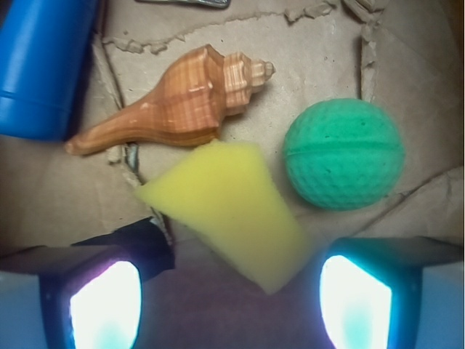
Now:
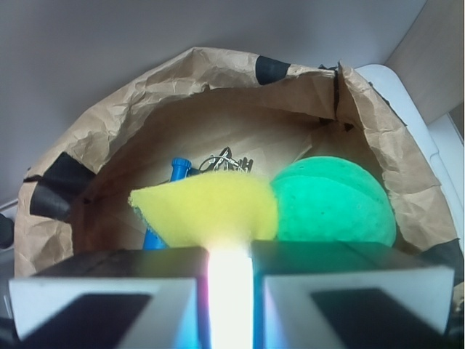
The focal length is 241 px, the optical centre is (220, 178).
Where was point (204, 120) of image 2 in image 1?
out of view
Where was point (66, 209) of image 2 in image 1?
out of view
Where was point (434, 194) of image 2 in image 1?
out of view
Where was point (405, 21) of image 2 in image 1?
out of view
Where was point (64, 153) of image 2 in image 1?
out of view
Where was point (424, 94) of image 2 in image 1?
out of view
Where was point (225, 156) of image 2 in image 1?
out of view
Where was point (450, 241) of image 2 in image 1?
out of view
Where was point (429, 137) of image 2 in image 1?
out of view
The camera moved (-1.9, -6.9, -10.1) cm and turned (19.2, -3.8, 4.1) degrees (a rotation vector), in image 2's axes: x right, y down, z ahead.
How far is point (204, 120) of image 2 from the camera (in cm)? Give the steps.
Same point in image 1: out of view, so can't triangulate
Estimated depth ≈ 22.2 cm
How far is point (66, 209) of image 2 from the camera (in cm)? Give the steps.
Same point in image 1: out of view, so can't triangulate
Estimated depth ≈ 12.8 cm
